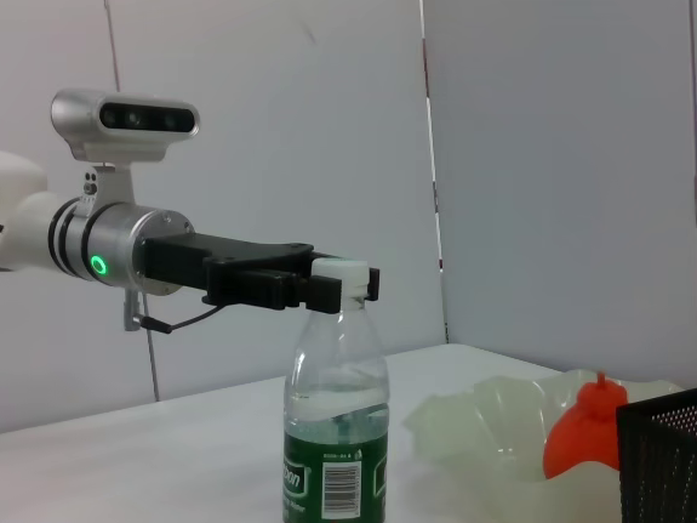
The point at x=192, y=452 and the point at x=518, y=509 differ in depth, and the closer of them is the point at x=518, y=509.
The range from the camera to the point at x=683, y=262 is 70.3 cm.
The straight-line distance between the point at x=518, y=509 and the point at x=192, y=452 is 34.7 cm.
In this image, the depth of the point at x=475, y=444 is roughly 56.2 cm.
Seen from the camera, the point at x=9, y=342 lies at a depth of 81.4 cm.
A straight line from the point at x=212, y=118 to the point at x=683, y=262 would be 54.5 cm long.
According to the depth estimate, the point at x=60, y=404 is 84.0 cm from the camera.
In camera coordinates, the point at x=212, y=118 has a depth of 88.7 cm.
